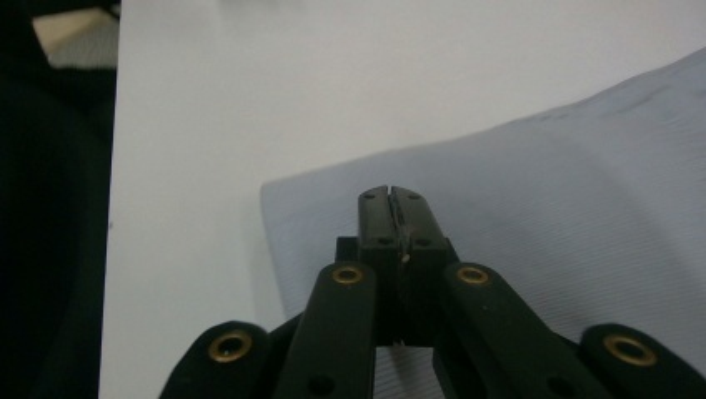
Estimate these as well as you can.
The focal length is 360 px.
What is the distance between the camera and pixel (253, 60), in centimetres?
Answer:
23.2 cm.
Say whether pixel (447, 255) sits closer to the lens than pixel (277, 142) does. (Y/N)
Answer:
Y.
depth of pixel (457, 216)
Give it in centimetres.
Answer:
16.2 cm.
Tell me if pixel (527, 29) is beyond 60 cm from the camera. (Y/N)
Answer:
N.
